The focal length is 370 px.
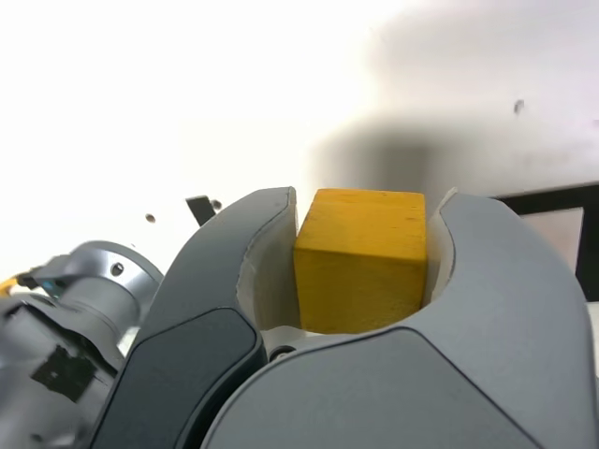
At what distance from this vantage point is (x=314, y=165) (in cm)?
24.8

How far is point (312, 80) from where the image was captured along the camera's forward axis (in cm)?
21.7

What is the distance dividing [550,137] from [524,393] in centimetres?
21.0

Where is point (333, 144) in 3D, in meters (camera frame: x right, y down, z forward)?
(0.024, -0.052, 0.238)

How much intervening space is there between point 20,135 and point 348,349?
1.063ft

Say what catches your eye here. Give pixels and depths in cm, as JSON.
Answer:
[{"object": "yellow cube", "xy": [362, 259], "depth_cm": 10.2}]

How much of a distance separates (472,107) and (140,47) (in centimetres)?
20.2

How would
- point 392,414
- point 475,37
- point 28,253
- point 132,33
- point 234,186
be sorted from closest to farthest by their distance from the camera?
point 392,414 < point 475,37 < point 132,33 < point 234,186 < point 28,253

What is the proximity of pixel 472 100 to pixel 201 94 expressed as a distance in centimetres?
16.4

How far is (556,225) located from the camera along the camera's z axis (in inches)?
9.49

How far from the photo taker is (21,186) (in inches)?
12.20

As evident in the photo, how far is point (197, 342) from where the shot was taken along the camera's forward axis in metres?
0.069

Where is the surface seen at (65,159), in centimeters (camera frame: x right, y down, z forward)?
(-18.1, -5.1, 28.4)

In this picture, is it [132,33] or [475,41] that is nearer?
[475,41]

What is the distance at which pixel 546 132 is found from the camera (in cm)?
20.9

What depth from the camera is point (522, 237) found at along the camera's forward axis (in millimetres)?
78

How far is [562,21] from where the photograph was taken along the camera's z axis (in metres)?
0.179

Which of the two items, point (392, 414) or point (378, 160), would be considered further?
point (378, 160)
